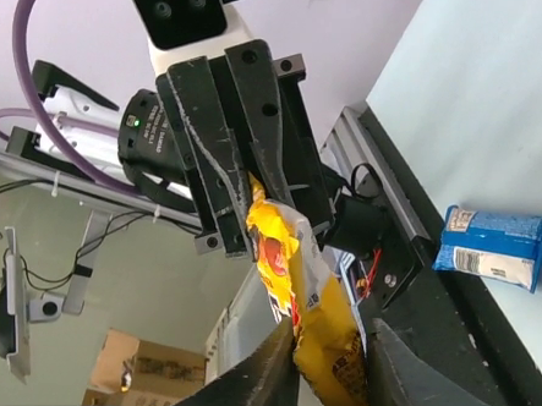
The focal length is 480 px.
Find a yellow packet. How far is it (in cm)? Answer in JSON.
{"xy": [305, 292], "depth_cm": 13.2}
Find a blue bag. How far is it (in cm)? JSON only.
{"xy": [498, 246], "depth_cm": 37.3}
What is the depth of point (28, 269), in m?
0.855
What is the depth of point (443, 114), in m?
0.532
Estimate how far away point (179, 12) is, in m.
0.245
